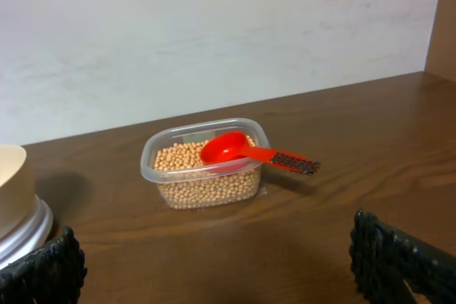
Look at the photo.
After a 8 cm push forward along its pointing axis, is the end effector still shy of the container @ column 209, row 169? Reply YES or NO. YES
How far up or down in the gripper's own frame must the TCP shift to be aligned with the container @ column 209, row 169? 7.3 cm down
